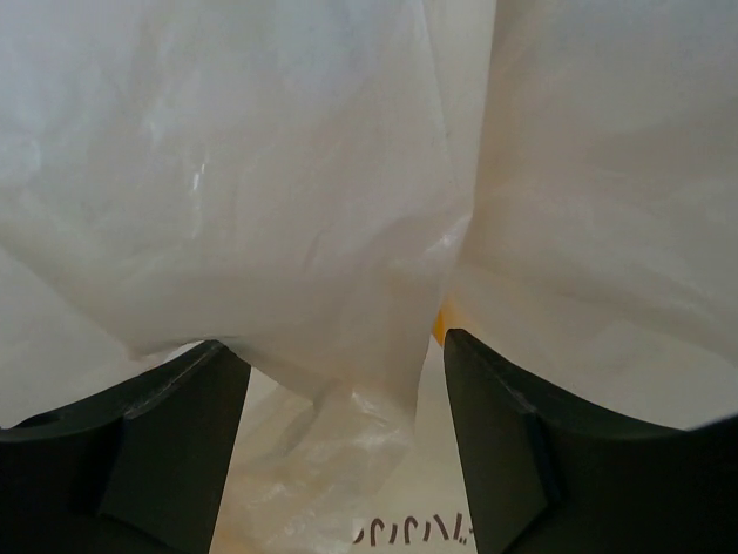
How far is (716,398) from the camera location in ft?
0.609

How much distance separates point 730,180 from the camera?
16.5 centimetres

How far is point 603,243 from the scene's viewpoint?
187 millimetres

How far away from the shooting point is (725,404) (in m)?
0.184
